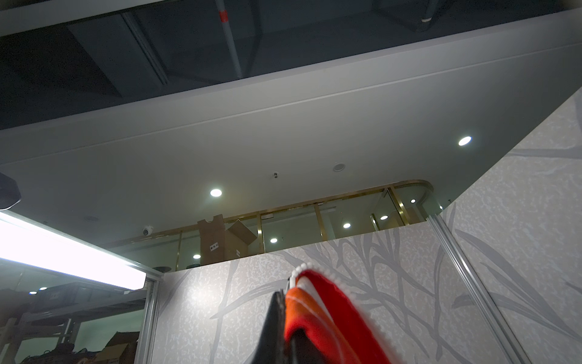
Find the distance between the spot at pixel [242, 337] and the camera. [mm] 631 millimetres
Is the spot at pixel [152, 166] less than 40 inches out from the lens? No
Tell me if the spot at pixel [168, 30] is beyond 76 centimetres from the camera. Yes
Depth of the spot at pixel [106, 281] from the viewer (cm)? 51.7 centimetres
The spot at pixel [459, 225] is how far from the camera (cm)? 65.7 centimetres
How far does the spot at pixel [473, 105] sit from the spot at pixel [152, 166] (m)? 2.912 metres
